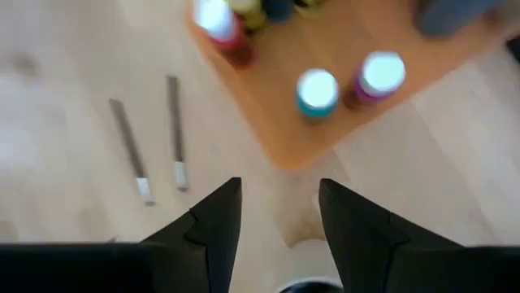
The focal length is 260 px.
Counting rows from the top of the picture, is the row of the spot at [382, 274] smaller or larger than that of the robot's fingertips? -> larger
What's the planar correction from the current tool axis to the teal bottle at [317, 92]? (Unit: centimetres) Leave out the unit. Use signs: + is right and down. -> 3.1, -2.5
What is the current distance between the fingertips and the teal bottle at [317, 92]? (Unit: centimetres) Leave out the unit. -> 10.2
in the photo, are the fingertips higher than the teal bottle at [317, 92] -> no
